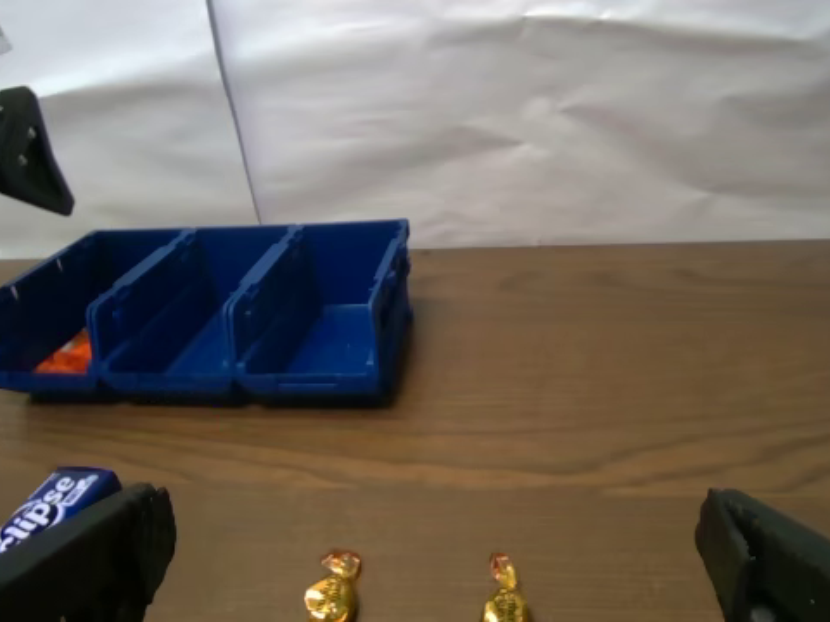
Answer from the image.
In photo terms, if a rope tied to the blue pack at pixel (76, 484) is pulled leftwards, does the blue pack move toward the centre or away from the centre?
a. away from the centre b. toward the centre
Answer: a
If this photo were flipped upside down, would the gold-wrapped candy at pixel (331, 595) appear below the blue pack?
a. yes b. no
Answer: b
With x set to the gold-wrapped candy at pixel (331, 595)'s center column, would img[:, x:] contain the blue pack's center?
a. no b. yes
Answer: a
In the camera image, which side of the gold-wrapped candy at pixel (331, 595), right or left, is the one farther from the gripper?
a. left b. right
Answer: a
Printing this photo line by line beginning at the top, would the blue pack start printing later than the gold-wrapped candy at pixel (331, 595)?
a. yes b. no
Answer: b
If you push the blue tray at pixel (227, 311) toward the centre of the photo, on which side of it are you, right or left?
a. right b. left
Answer: b
